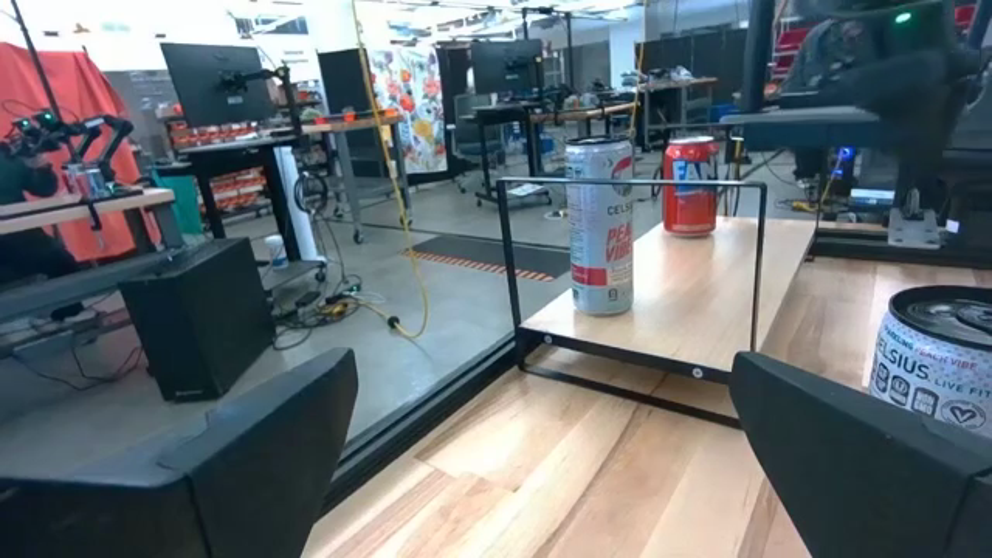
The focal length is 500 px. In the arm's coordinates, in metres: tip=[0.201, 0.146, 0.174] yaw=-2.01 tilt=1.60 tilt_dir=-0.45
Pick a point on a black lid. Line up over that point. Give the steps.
Black lid: pixel (946, 310)
Spot straight below the gripper: below the picture
Error right in the picture ≈ 0.153 m
Error up in the picture ≈ 0.074 m
Picture right, in the arm's axes = (cos(yaw), sin(yaw)) = (cos(-2.01), sin(-2.01)) = (-0.425, -0.905)
Picture up, in the arm's axes = (-sin(yaw), cos(yaw)) = (0.905, -0.425)
Move = error right × picture right + error up × picture up = 0.153 × (-0.425, -0.905) + 0.074 × (0.905, -0.425) = (0.002, -0.170) m
Goal = tip + move = (0.201, 0.146) + (0.002, -0.170) = (0.203, -0.024) m
Length of the move = √(0.002² + (-0.170)²) = 0.170 m
Lined up before moving (within 0.02 m)? 0.170 ≥ 0.02, so no
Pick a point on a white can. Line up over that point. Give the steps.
White can: pixel (597, 155)
Spot straight below the gripper: below the picture
Error right in the picture ≈ 0.071 m
Error up in the picture ≈ 0.323 m
Picture right, in the arm's axes = (cos(yaw), sin(yaw)) = (cos(-2.01), sin(-2.01)) = (-0.425, -0.905)
Picture up, in the arm's axes = (-sin(yaw), cos(yaw)) = (0.905, -0.425)
Move = error right × picture right + error up × picture up = 0.071 × (-0.425, -0.905) + 0.323 × (0.905, -0.425) = (0.262, -0.202) m
Goal = tip + move = (0.201, 0.146) + (0.262, -0.202) = (0.463, -0.056) m
Length of the move = √(0.262² + (-0.202)²) = 0.331 m
Lined up before moving (within 0.02 m)? 0.331 ≥ 0.02, so no
